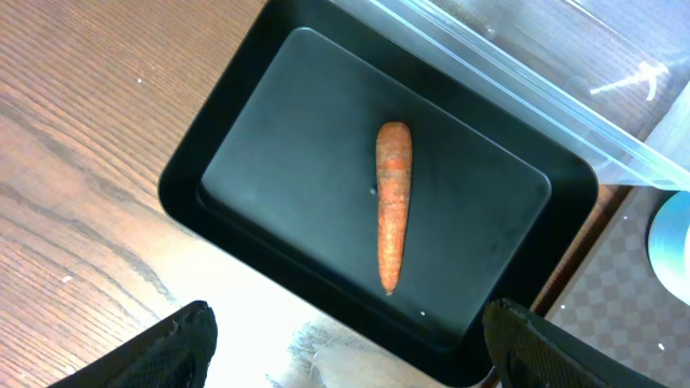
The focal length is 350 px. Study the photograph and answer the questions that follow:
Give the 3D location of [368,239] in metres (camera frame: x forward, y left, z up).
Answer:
(0.281, -0.017, -0.036)

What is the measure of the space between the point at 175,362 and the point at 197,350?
0.036 ft

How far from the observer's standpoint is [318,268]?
0.924 ft

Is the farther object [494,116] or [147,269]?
[147,269]

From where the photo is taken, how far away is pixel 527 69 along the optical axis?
183 mm

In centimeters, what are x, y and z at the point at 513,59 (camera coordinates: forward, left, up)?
(18.3, -8.8, 7.1)

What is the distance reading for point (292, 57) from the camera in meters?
0.279

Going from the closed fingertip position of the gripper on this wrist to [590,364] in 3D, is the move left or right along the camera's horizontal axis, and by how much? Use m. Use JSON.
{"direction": "right", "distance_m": 0.043}

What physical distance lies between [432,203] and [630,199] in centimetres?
16.0

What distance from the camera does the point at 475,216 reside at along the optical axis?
281mm

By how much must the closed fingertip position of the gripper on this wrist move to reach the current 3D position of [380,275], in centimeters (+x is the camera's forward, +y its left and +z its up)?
(17.6, -2.6, -2.9)

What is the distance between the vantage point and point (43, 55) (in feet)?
0.924

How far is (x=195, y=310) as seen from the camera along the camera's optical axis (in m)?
0.085

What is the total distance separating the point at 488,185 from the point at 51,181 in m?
0.356

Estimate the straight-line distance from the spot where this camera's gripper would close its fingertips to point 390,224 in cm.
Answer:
16.8

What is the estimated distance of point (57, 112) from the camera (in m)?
0.282

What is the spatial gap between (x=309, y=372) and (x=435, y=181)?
0.186m

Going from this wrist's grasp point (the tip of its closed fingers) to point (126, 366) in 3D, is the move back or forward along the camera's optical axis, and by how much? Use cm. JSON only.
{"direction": "back", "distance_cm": 3.5}

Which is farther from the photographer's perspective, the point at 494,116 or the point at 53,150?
the point at 53,150

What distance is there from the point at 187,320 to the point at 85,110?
0.285 meters

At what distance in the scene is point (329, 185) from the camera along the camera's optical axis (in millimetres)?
280

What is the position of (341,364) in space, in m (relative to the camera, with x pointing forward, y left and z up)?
(0.286, 0.005, -0.140)

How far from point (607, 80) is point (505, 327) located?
0.945ft

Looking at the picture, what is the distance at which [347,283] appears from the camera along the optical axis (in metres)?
0.282
